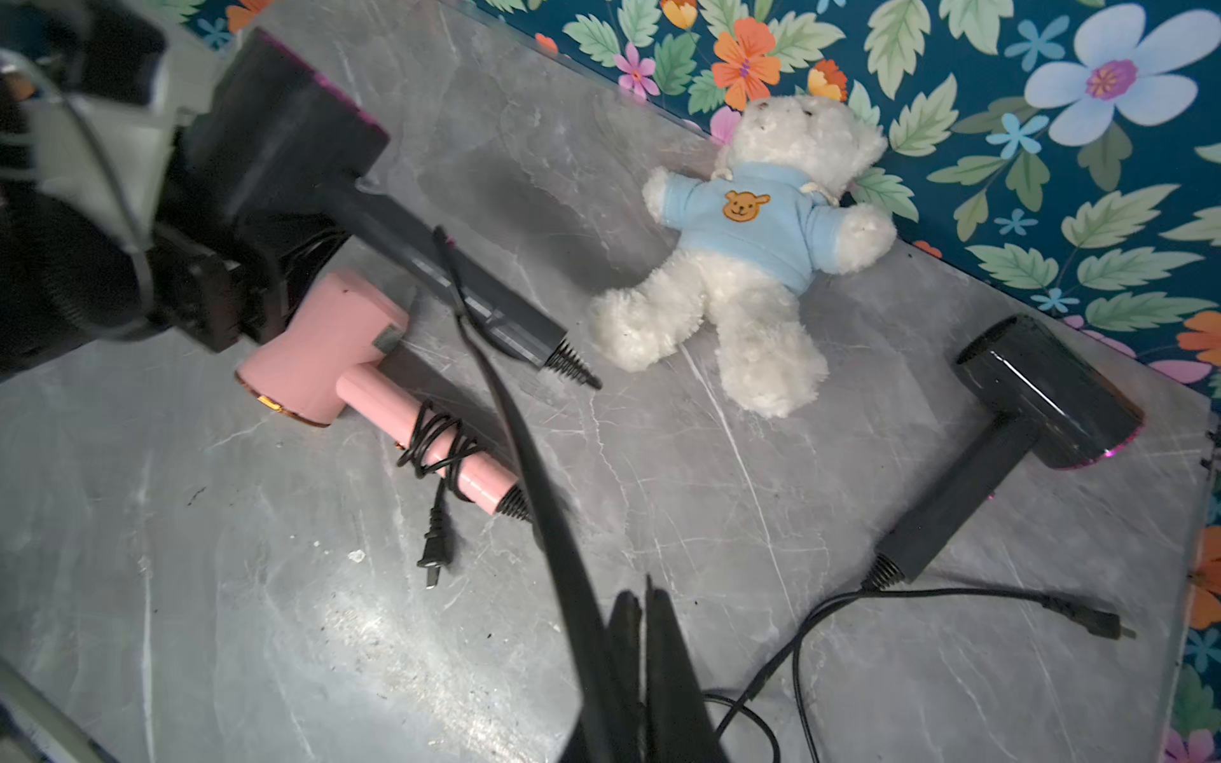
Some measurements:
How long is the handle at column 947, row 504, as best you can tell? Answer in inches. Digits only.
6.4
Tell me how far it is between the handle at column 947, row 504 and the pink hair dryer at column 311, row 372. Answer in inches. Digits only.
20.7
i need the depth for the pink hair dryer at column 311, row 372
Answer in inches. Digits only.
13.4
